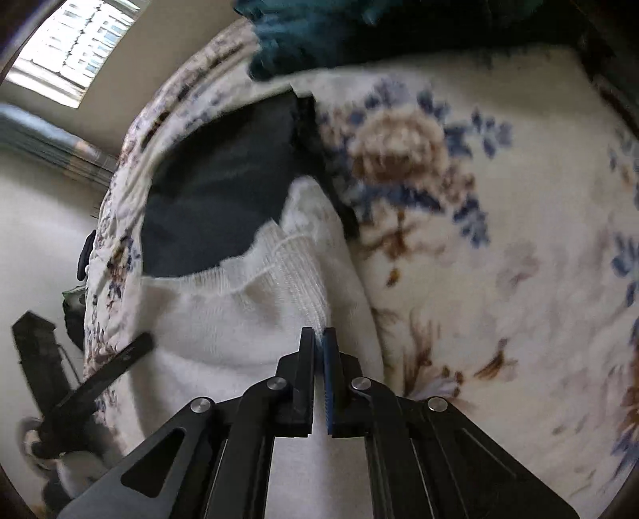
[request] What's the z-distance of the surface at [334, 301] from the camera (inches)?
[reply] 5.9 inches
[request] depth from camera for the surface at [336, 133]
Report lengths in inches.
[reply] 9.3 inches
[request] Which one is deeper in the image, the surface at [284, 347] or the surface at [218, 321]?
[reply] the surface at [218, 321]
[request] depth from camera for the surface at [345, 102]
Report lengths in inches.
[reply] 9.6 inches
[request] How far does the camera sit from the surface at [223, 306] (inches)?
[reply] 7.4 inches
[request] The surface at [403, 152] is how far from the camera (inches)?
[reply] 8.0 inches
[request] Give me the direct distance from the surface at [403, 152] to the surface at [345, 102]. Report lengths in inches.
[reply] 4.4 inches
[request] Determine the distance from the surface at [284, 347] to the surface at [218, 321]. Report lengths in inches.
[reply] 2.7 inches
